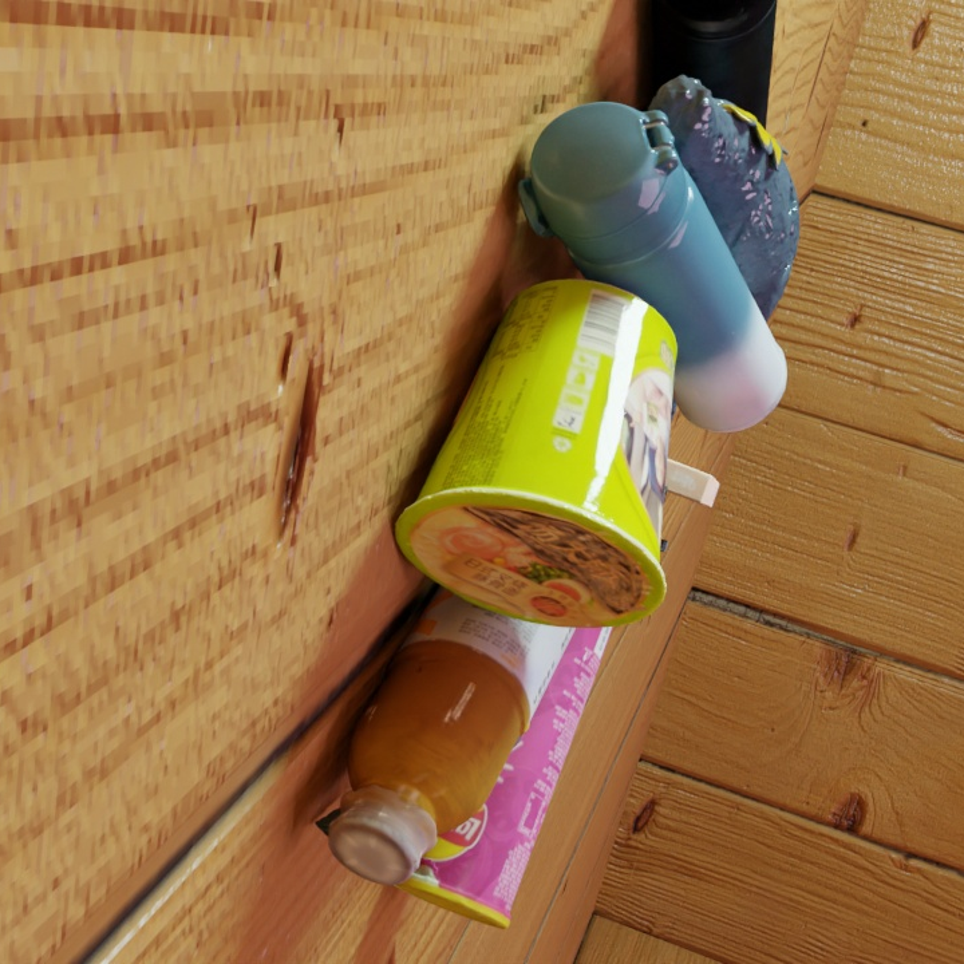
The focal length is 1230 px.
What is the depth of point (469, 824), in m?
0.596
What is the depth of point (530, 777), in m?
0.703
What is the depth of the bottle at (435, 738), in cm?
55.2
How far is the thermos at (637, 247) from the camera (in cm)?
58.0
